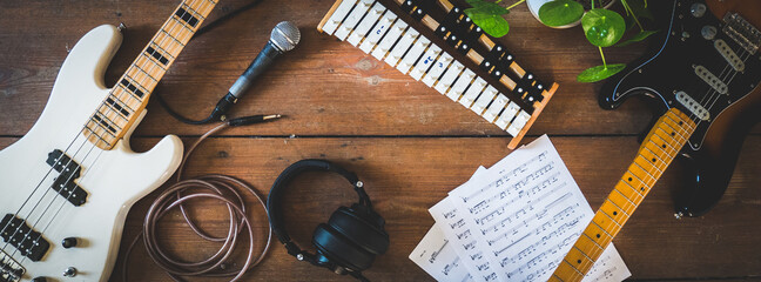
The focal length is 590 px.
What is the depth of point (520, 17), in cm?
104.1
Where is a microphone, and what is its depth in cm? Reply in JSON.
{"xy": [260, 64], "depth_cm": 97.4}
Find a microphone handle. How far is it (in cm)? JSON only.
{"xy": [254, 69], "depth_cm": 97.7}
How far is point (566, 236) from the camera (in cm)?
102.5
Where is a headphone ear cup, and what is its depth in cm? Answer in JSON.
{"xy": [341, 249], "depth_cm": 87.1}
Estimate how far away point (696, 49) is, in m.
0.984
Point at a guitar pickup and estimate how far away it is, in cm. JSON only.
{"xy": [67, 178], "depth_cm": 92.8}
